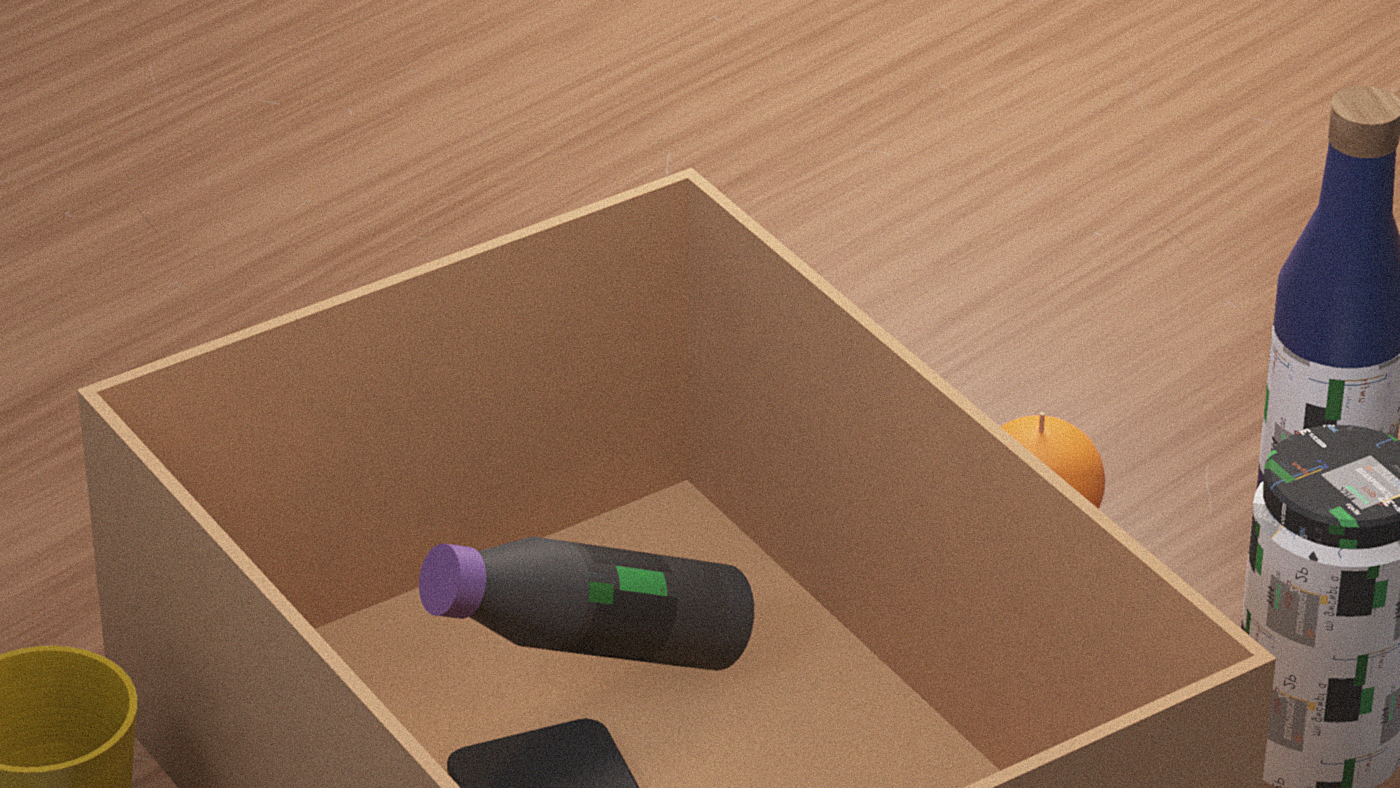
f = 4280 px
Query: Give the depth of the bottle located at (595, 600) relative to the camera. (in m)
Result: 1.8
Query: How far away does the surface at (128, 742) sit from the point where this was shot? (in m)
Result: 1.7
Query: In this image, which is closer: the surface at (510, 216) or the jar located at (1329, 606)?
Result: jar located at (1329, 606)
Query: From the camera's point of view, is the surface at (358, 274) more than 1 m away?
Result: Yes
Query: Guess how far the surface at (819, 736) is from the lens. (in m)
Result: 1.8
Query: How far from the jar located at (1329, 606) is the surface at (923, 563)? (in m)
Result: 0.2
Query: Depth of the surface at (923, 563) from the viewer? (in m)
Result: 1.8
